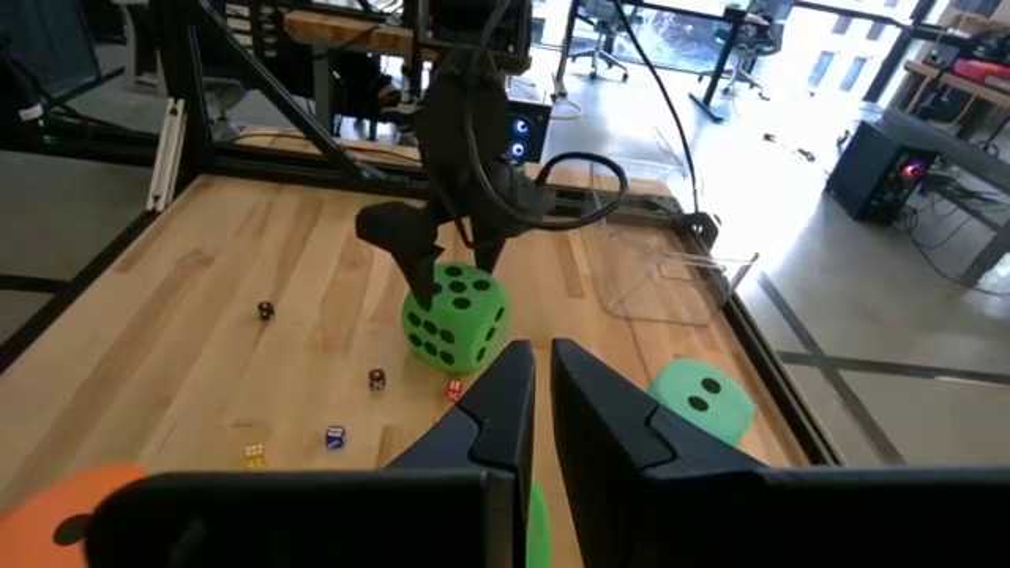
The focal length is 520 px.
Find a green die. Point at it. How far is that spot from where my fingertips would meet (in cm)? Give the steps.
Where the fingertips would meet: at (551, 368), depth ≈ 10.9 cm
Green die: at (453, 332), depth ≈ 46.8 cm
Forward = object depth - fingertip depth = 46.8 - 10.9 = 35.9 cm
Right of the fingertips ≈ -5.4 cm
Down from the fingertips ≈ 2.8 cm
Total distance = sqrt(forward^2 + right^2 + down^2) = sqrt(35.9^2 + (-5.4)^2 + 2.8^2) = 36.4 cm
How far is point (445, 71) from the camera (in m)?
0.325
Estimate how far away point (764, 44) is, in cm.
446.8
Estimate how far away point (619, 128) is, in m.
3.794
